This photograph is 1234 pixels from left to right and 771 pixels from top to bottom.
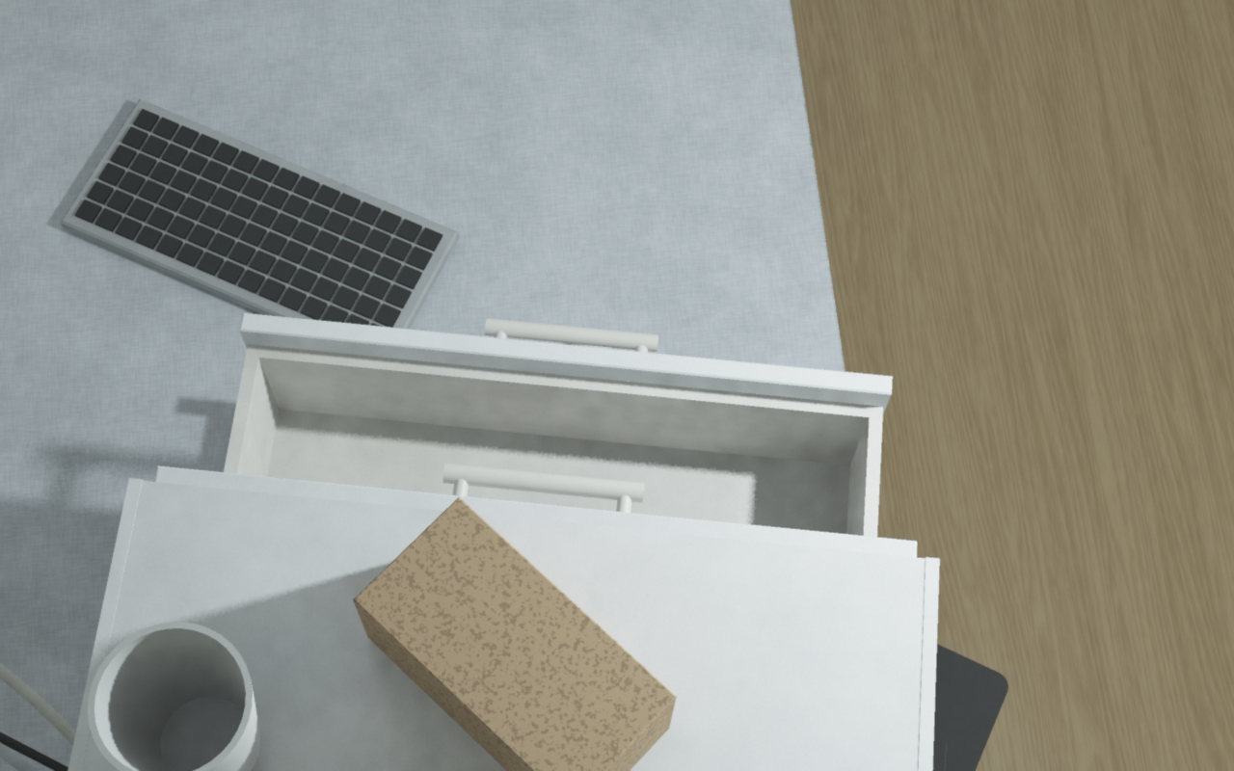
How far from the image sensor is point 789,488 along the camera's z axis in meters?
1.209

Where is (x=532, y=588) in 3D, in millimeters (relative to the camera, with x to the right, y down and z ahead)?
(-39, 94, 865)

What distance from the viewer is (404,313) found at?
1.506 metres

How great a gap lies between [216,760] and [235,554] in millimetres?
154

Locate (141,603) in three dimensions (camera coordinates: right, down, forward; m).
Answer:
(-0.238, 0.109, 0.931)

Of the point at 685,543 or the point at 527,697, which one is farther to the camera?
the point at 685,543

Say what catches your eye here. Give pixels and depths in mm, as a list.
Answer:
- keyboard (256, 225): 1530 mm
- cup (174, 703): 900 mm

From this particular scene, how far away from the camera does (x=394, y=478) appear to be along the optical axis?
1.206 meters

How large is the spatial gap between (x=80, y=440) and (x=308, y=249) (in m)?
0.237

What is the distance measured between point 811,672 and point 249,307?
2.434 feet

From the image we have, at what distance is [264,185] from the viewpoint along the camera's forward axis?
60.81 inches

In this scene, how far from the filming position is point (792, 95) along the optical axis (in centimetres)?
160.8

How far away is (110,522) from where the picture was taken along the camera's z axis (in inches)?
57.02

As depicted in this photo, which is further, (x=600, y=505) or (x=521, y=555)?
(x=600, y=505)

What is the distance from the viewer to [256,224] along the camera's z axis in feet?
5.034

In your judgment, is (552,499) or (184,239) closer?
(552,499)

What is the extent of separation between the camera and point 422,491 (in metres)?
1.203

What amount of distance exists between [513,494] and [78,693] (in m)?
0.420
